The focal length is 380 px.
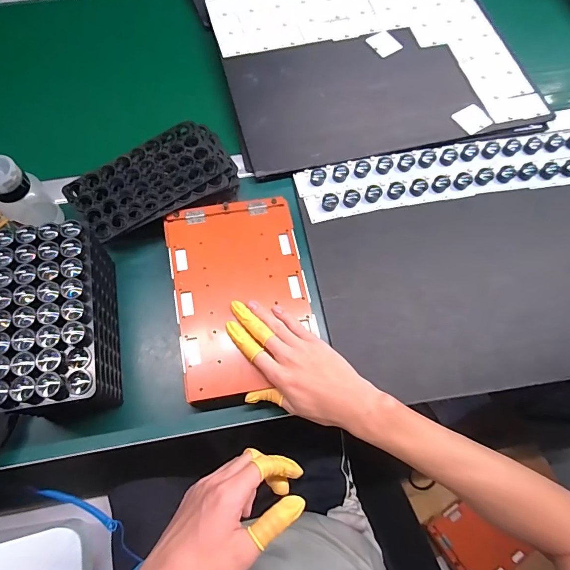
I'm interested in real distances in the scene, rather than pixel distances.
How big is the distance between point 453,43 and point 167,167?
0.54 m

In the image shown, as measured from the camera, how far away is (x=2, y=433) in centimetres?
38.1

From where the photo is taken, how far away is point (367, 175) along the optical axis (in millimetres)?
586

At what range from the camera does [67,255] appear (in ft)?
1.21

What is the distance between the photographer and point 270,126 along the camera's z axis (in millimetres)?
597

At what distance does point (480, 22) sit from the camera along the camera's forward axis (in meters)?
0.72

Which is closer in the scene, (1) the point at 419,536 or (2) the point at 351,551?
(2) the point at 351,551

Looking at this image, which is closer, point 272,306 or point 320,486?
point 272,306

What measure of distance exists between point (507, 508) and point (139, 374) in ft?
1.34

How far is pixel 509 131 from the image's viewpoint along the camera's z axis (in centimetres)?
64.3

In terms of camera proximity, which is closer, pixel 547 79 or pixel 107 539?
pixel 107 539

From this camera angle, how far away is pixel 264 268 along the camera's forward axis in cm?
47.9

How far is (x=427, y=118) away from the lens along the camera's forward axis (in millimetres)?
628

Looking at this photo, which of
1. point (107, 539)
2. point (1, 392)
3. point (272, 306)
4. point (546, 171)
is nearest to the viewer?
point (1, 392)

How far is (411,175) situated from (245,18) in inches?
15.44

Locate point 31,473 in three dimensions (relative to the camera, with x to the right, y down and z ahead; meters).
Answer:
(-0.434, 0.322, 0.576)

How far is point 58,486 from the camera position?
595 mm

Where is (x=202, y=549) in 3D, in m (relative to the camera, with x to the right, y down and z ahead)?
(-0.065, 0.204, 0.274)

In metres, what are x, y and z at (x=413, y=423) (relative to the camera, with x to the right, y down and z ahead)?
(0.123, 0.139, 0.388)

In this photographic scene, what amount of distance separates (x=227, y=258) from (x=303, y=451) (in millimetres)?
331

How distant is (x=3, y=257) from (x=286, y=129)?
43.1 centimetres

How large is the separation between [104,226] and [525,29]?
831 mm

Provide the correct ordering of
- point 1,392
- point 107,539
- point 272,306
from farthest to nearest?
point 107,539 → point 272,306 → point 1,392
